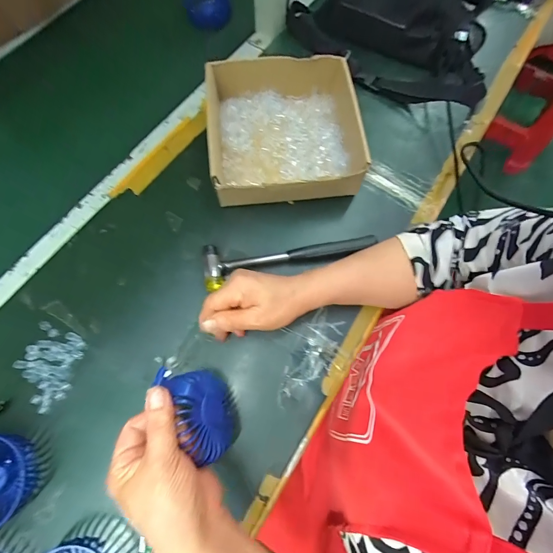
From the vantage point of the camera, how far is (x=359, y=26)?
488mm

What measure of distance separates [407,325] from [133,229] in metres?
0.37

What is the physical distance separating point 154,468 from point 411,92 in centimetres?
60.7

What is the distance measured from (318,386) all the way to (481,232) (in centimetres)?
25.1

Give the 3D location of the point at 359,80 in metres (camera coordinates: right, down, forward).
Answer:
(0.138, -0.325, 0.502)

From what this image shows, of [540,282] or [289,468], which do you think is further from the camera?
[289,468]

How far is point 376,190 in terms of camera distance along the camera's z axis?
0.46 meters

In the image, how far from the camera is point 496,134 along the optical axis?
1103 mm

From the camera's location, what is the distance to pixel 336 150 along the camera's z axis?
0.45 m

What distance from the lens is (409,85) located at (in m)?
0.49

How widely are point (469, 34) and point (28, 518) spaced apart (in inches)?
34.80

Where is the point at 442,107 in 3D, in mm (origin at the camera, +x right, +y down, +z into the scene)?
(262, -266, 477)

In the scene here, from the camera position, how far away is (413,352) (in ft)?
0.96

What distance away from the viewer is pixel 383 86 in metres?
0.50

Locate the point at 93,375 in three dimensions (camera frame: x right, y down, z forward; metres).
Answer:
(-0.216, 0.117, 0.358)

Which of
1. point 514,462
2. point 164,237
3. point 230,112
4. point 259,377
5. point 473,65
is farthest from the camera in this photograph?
point 473,65

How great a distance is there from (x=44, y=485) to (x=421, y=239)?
19.64 inches

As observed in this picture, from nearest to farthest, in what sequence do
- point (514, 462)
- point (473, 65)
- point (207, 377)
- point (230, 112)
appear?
point (514, 462) → point (207, 377) → point (230, 112) → point (473, 65)

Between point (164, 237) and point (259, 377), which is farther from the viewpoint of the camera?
point (164, 237)

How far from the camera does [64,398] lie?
352mm

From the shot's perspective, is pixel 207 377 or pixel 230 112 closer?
pixel 207 377

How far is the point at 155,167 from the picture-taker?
17.37 inches

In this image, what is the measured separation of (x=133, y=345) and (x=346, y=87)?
44.2 centimetres
